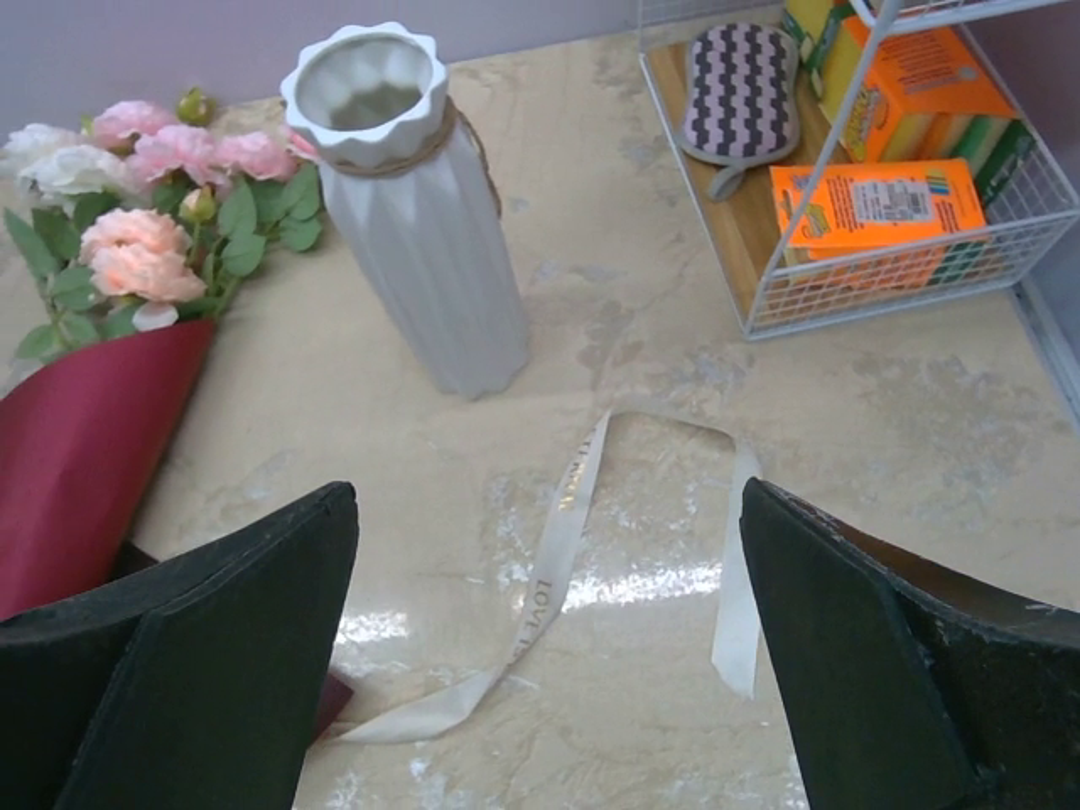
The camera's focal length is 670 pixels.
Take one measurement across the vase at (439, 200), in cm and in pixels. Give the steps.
True span ≈ 7.5 cm
Opposite edges: (349, 242), (489, 178)
Span in the image = sqrt((489 - 349)^2 + (242 - 178)^2) = 154 px
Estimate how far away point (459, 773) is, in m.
0.385
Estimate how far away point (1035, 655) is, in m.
0.058
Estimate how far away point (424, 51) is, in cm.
27.8
